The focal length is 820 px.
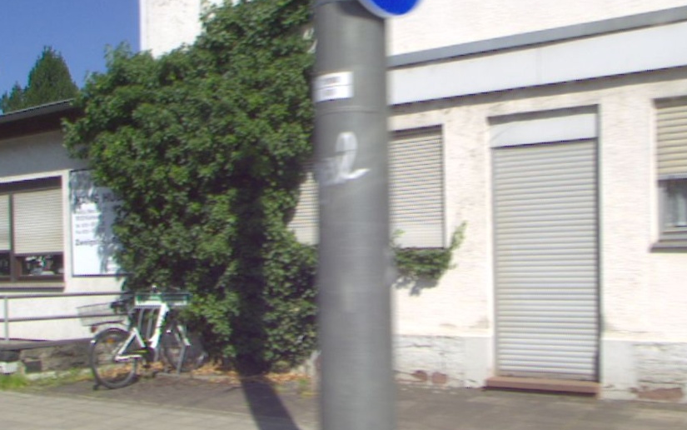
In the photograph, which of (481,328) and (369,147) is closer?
(481,328)

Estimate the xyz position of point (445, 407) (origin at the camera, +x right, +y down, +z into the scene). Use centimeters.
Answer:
(97, 176, 766)

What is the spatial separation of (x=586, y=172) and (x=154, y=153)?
5320mm

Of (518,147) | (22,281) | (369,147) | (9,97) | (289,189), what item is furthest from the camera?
(9,97)

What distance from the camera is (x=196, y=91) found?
10.3m

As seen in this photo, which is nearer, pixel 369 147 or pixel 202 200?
pixel 369 147

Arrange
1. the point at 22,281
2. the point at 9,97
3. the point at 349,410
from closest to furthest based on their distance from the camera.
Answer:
1. the point at 349,410
2. the point at 22,281
3. the point at 9,97

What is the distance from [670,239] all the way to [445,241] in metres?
2.30

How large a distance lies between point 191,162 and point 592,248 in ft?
16.0

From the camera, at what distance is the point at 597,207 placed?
797cm

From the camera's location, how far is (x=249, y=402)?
161 inches

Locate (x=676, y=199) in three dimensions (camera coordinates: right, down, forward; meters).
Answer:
(3.14, -0.14, 7.69)

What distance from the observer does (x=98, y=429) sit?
287 inches

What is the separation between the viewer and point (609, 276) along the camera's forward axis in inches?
309

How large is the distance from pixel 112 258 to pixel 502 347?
543 centimetres

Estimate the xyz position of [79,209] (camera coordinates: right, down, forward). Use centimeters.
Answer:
(-382, -6, 1196)

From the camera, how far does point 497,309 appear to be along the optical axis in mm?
8496

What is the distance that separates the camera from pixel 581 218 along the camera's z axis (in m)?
8.02

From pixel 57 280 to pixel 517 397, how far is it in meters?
7.38

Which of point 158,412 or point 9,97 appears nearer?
point 158,412

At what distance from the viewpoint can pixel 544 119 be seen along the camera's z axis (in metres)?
8.31

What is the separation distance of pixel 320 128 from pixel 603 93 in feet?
10.8

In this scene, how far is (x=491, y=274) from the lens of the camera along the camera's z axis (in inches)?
337
